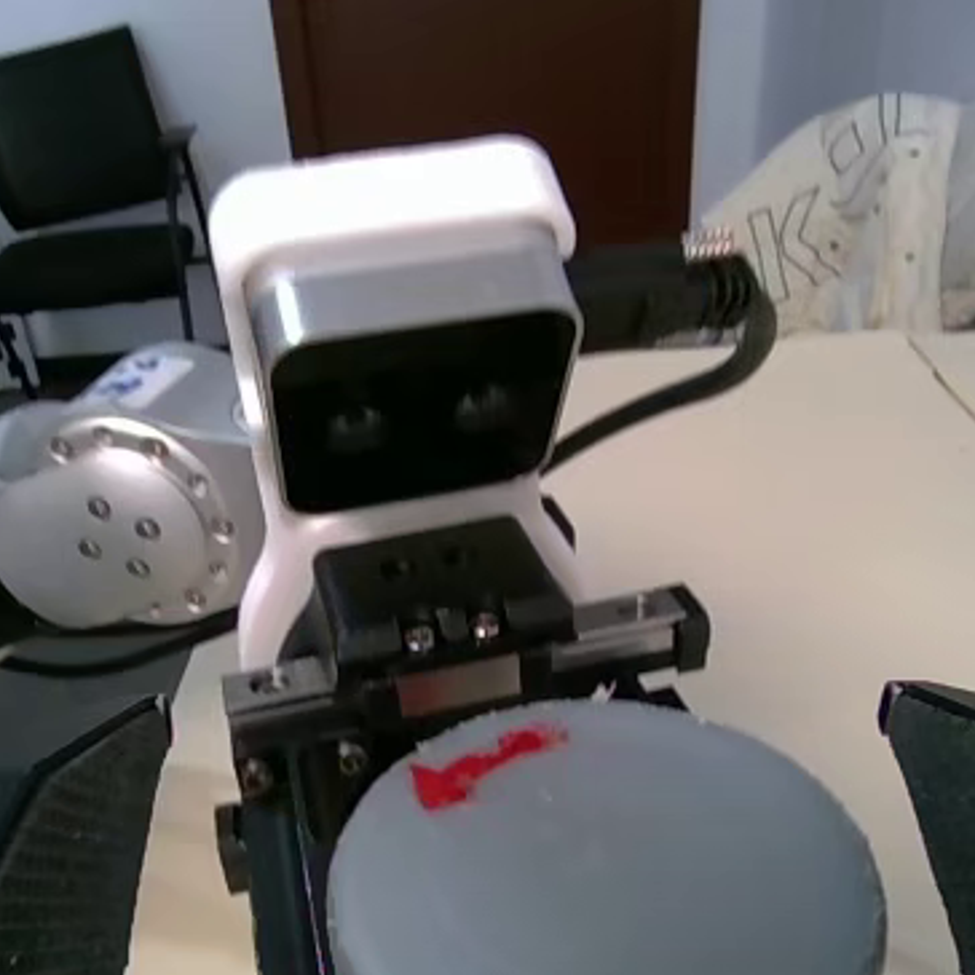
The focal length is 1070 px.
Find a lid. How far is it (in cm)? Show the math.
Location: (609, 938)
Edges: (330, 937), (882, 937)
Span in pixels = 882 - 330 = 552 px
Actual span: about 4.8 cm
Depth = focal length * actual span / span in pixels = 1070 * 4.8 / 552 = 9.3 cm
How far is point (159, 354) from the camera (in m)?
0.282
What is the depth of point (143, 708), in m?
0.096
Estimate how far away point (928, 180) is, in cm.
109.3
